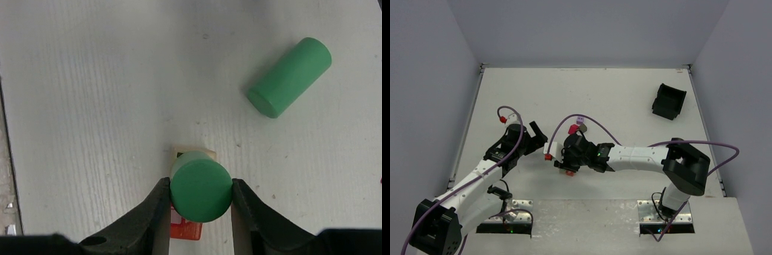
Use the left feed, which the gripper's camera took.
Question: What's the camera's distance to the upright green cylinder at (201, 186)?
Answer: 13.3 cm.

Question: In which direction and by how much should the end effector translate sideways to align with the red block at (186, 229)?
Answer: 1.2 cm to the left.

